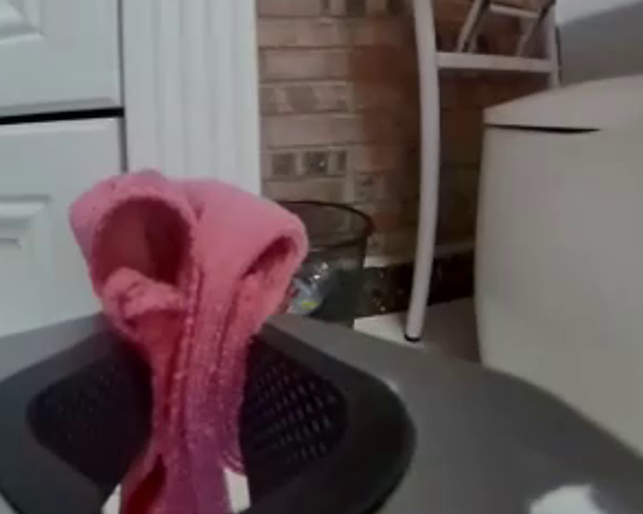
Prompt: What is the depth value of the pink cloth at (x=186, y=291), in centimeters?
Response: 8.3 centimeters

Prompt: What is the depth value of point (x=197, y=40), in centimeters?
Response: 9.3 centimeters

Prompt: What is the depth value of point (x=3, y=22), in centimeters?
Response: 6.3 centimeters

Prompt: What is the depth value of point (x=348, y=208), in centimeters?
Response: 65.9 centimeters

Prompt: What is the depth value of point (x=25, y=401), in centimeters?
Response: 4.8 centimeters

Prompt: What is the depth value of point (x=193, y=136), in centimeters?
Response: 10.6 centimeters

